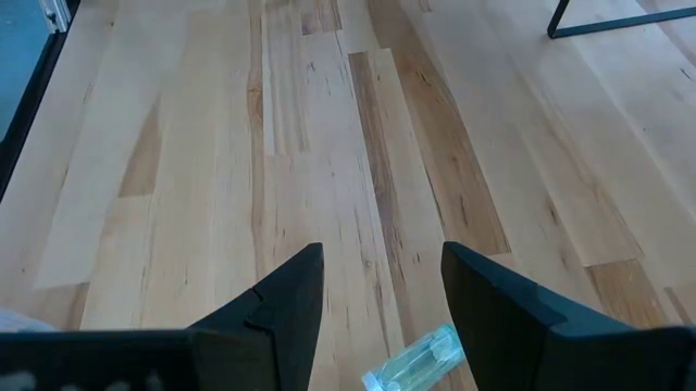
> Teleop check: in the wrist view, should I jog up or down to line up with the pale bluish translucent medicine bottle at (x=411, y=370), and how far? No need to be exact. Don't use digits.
one hundred thirteen millimetres down
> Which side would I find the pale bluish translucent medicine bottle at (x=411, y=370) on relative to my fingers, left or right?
right
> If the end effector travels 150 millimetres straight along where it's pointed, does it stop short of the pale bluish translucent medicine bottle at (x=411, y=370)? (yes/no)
no
